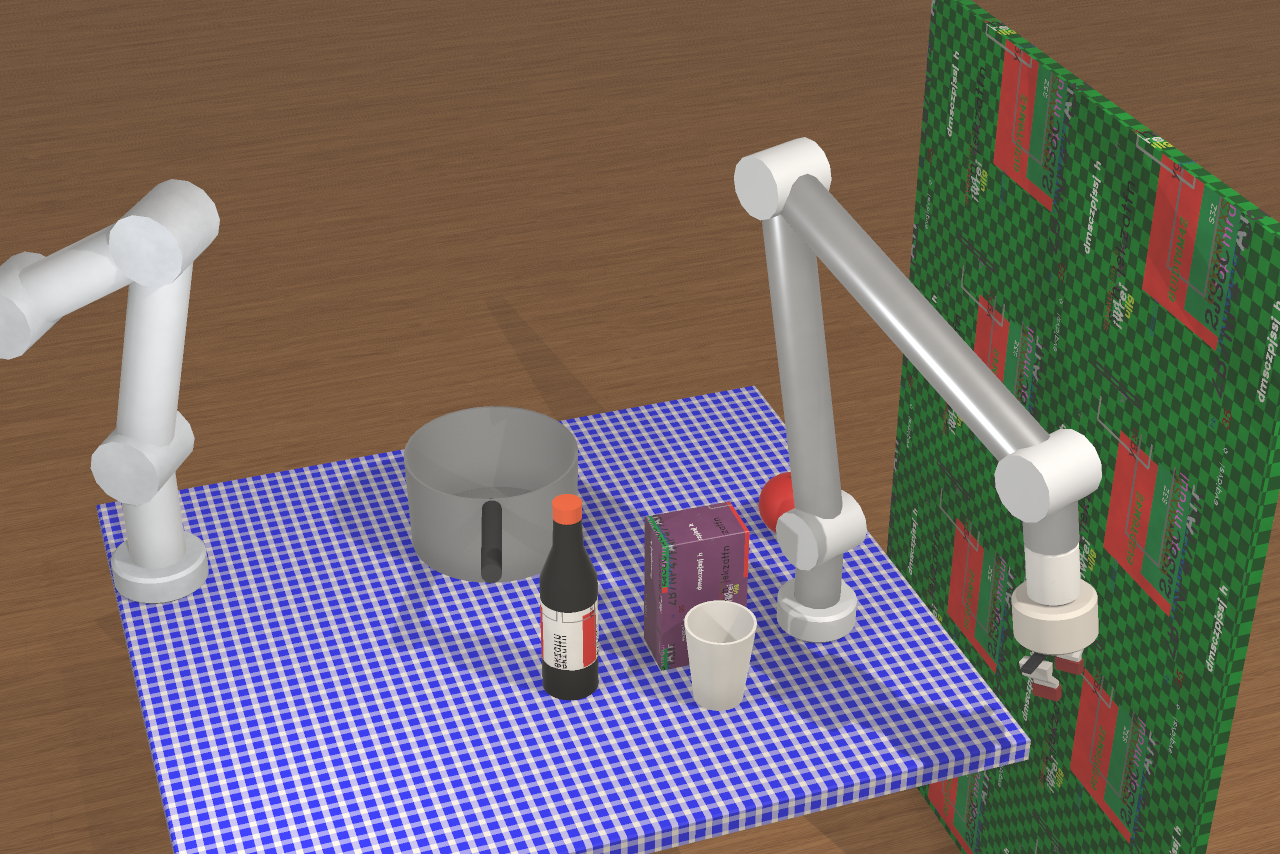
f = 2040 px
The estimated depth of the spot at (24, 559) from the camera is 3.47 meters.
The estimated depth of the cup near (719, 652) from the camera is 2.08 meters.
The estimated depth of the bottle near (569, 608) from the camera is 2.08 meters.
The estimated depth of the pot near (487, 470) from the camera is 2.47 meters.
